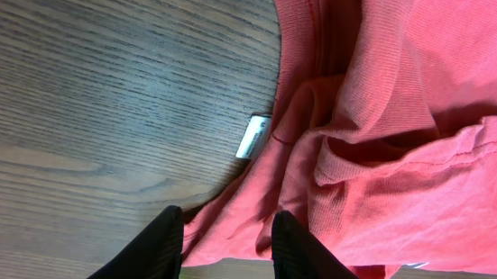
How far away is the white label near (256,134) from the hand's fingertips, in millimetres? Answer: 72 millimeters
